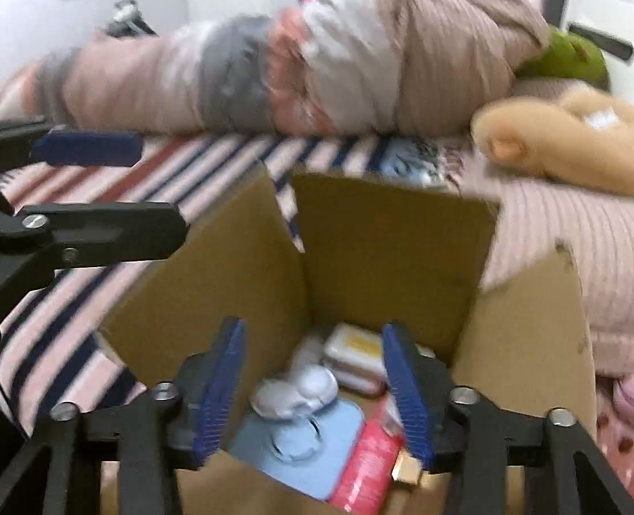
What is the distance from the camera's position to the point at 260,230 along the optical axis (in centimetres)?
22.1

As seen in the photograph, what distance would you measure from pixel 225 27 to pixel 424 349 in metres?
0.712

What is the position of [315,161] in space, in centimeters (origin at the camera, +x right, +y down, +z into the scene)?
(-0.3, -16.6, 58.9)

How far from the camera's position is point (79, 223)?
80 mm

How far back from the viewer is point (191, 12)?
2752 mm

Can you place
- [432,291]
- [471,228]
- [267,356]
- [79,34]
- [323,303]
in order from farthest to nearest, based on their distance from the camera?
[79,34] > [323,303] > [267,356] > [432,291] > [471,228]

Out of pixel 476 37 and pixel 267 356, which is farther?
pixel 476 37

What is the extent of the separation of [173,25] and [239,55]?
9.970ft

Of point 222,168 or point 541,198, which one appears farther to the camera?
point 222,168

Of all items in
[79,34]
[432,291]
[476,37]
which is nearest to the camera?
[432,291]

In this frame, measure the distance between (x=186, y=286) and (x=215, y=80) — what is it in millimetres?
569

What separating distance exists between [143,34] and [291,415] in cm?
275.7

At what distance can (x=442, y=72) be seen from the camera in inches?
19.05

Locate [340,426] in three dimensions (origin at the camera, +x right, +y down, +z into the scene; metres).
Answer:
(0.017, 0.119, 0.225)

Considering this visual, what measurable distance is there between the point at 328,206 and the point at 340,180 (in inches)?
0.88

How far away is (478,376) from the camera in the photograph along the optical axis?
15.7cm

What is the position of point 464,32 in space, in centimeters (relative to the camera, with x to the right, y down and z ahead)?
(23.9, -35.6, 43.6)

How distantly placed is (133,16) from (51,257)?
2845 mm

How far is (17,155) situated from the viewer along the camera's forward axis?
0.110 m

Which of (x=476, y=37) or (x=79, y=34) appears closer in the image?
(x=476, y=37)

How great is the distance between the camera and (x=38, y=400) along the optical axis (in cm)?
25.4

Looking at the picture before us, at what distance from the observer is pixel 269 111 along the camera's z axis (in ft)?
2.050

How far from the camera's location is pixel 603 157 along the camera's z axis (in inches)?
11.72
